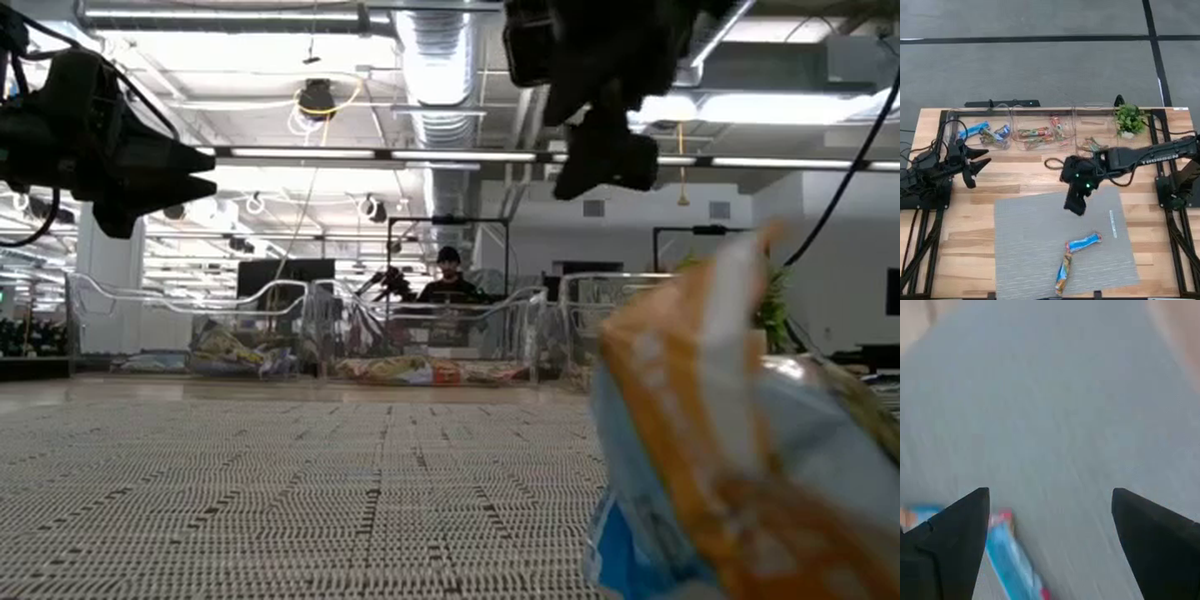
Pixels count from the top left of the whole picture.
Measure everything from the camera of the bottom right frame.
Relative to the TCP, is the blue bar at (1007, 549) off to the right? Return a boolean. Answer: False
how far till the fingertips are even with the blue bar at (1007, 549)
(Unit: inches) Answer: 4.8 inches
